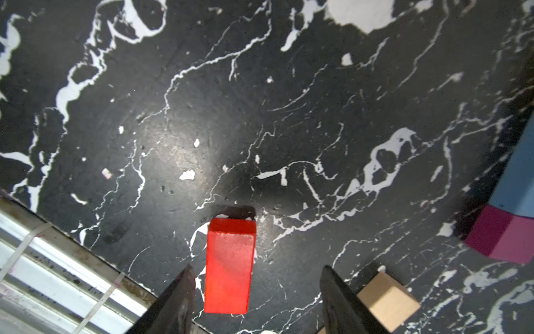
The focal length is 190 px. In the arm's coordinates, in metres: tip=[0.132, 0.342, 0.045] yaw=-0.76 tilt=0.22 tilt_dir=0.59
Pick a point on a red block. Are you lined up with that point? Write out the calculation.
Red block: pixel (230, 233)
Spot straight below the gripper: (258, 248)
Error right in the picture ≈ -0.017 m
Error up in the picture ≈ 0.010 m
Picture right, in the arm's axes = (cos(yaw), sin(yaw)) = (cos(-0.76), sin(-0.76)) = (0.725, -0.689)
Picture up, in the arm's axes = (-sin(yaw), cos(yaw)) = (0.689, 0.725)
Move = error right * picture right + error up * picture up = -0.017 * (0.725, -0.689) + 0.010 * (0.689, 0.725) = (-0.005, 0.019) m
Target = tip + move = (0.132, 0.342) + (-0.005, 0.019) = (0.127, 0.361) m
Length of the move = sqrt((-0.005)^2 + 0.019^2) = 0.01965 m
Lined up (within 0.02 m)? 0.01965 < 0.02, so yes
